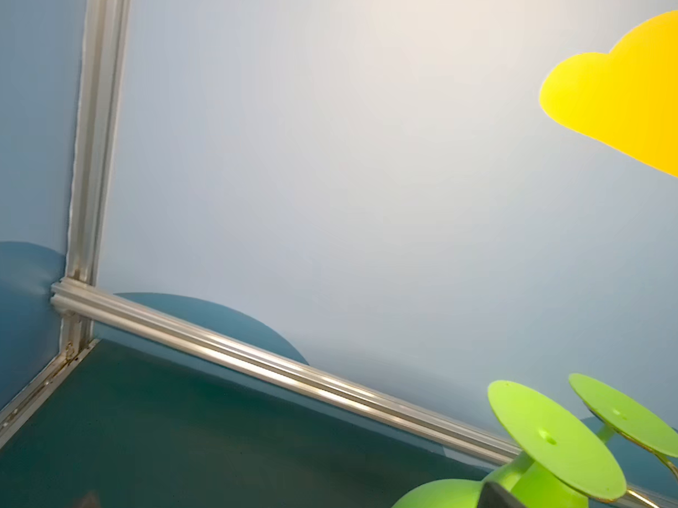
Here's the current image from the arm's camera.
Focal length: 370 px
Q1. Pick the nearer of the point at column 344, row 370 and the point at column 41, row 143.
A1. The point at column 41, row 143.

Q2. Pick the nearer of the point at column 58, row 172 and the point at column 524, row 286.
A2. The point at column 58, row 172.

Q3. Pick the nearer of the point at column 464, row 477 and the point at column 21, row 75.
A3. The point at column 21, row 75.

